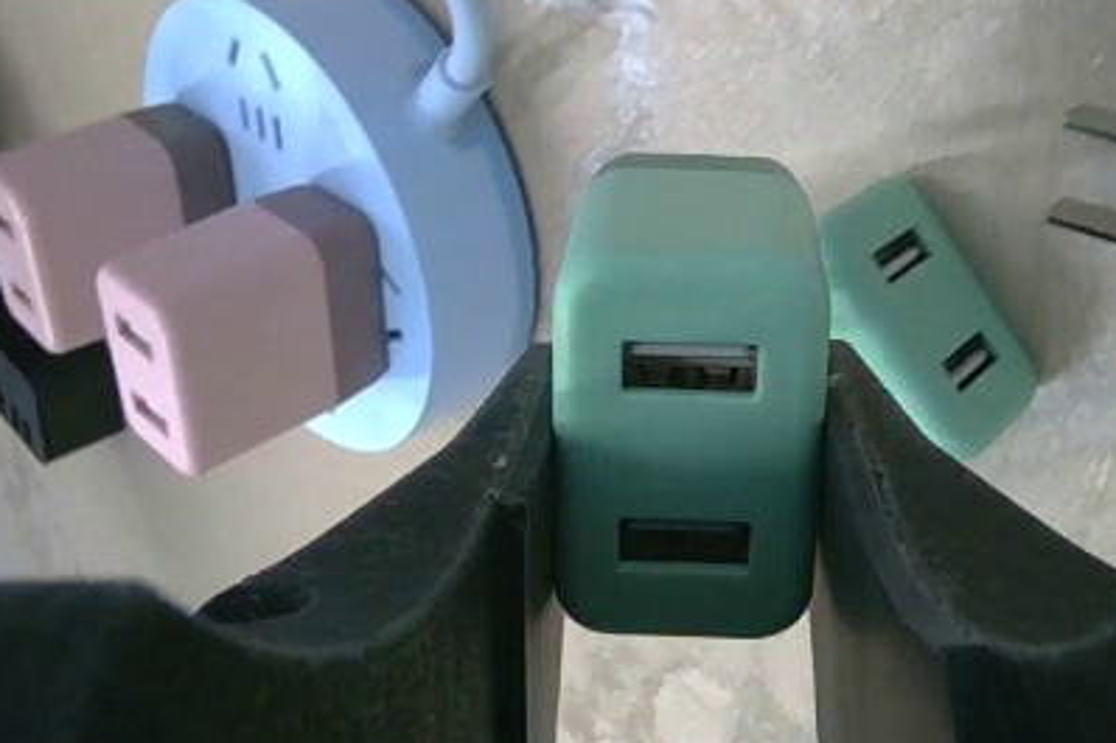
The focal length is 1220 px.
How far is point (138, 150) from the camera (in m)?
0.257
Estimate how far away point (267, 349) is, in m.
0.227
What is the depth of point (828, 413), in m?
0.116
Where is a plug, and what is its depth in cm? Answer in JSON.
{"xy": [693, 292], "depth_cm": 11.0}
